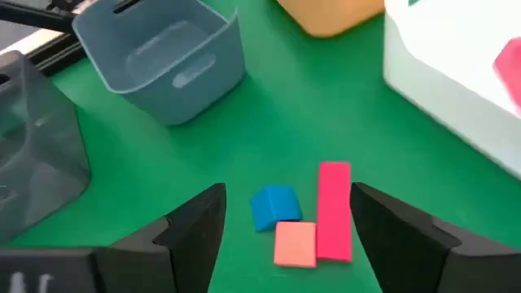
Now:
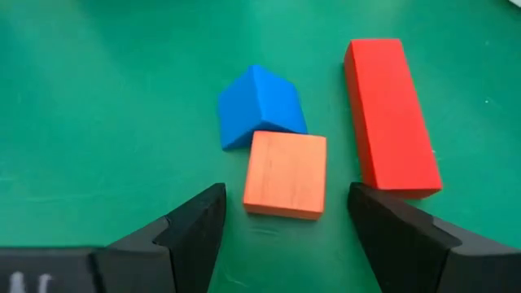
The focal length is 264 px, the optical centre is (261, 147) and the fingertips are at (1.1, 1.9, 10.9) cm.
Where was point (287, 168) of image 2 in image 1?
[294, 242]
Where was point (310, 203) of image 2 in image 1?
[307, 261]
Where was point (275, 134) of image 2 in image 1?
[288, 223]
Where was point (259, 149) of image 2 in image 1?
[280, 231]
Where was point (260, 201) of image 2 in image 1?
[280, 261]
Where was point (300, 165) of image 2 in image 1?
[301, 240]
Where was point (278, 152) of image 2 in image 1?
[290, 232]
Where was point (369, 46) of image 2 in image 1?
[330, 167]
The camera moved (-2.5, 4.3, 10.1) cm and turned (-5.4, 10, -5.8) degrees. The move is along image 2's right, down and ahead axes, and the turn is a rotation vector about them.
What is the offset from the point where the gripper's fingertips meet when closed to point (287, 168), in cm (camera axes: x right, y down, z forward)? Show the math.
Match in image 1: (294, 242)
Lens distortion: small
With the camera's turn undone = (294, 242) rotated by (5.4, -10, 5.8) degrees = (239, 215)
Disparity in x = 239 - 287 = -48 px
Pixels from centre = 239 - 261 = -22 px
Depth = (focal length * move right - pixels from centre * move ahead) / disparity = (264 * (-2.5) - (-22) * 10.1) / (-48) = (-660 - (-222.2)) / (-48) = -437.8 / (-48) = 9.1 cm
Right of the camera = (x - centre x) * depth / focal length = (287 - 261) * 9.1 / 264 = 0.9 cm
Down from the camera = (y - centre y) * depth / focal length = (168 - 147) * 9.1 / 264 = 0.7 cm
Offset = (right, down, depth) - fingertips = (0.9, 0.7, 9.1) - (1.1, 1.9, 10.9) = (-0.2, -1.2, -1.8) cm
Between the fingers? maybe
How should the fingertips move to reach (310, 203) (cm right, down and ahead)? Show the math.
Match in image 1: (307, 261)
Lens distortion: small
With the camera's turn undone = (307, 261) rotated by (5.4, -10, 5.8) degrees = (250, 233)
Disparity in x = 250 - 310 = -60 px
Pixels from centre = 250 - 261 = -11 px
Depth = (focal length * move right - pixels from centre * move ahead) / disparity = (264 * (-2.5) - (-11) * 10.1) / (-60) = (-660 - (-111.1)) / (-60) = -548.9 / (-60) = 9.1 cm
Right of the camera = (x - centre x) * depth / focal length = (310 - 261) * 9.1 / 264 = 1.7 cm
Down from the camera = (y - centre y) * depth / focal length = (203 - 147) * 9.1 / 264 = 1.9 cm
Offset = (right, down, depth) - fingertips = (1.7, 1.9, 9.1) - (1.1, 1.9, 10.9) = (0.6, 0.0, -1.8) cm
Between the fingers? yes
